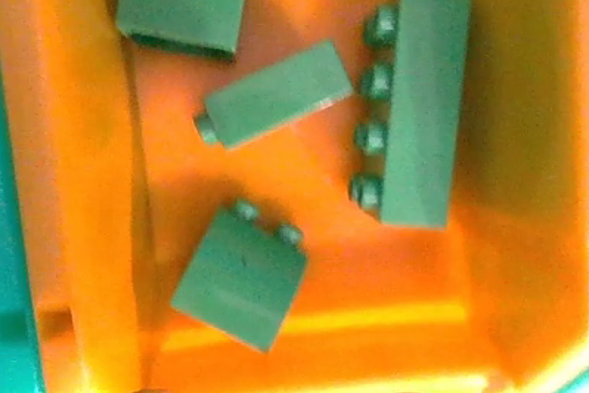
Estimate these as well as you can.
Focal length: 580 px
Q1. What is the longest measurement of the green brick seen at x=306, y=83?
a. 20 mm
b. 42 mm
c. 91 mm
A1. b

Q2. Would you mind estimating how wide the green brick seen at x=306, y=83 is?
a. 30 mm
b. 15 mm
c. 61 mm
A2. b

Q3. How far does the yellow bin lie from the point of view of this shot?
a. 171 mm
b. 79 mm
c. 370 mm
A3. a

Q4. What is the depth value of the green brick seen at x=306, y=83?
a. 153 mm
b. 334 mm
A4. a

